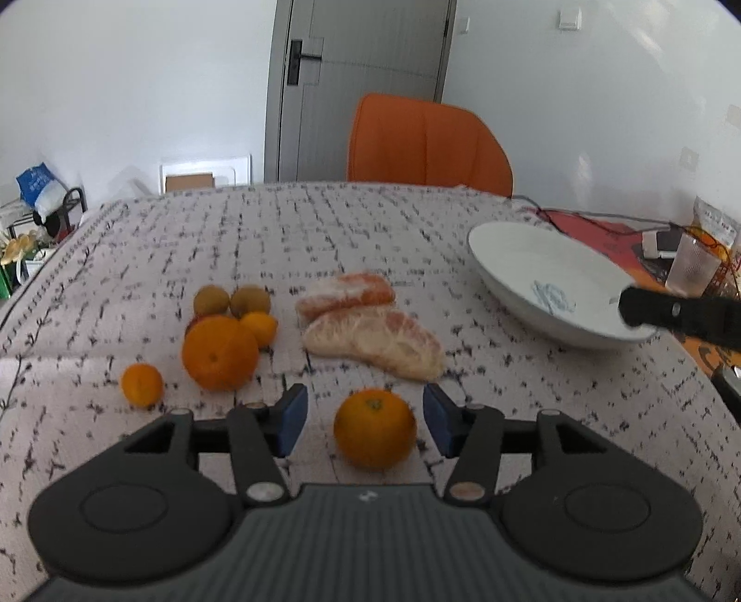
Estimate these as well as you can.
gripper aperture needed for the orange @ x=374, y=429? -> 1.4 in.
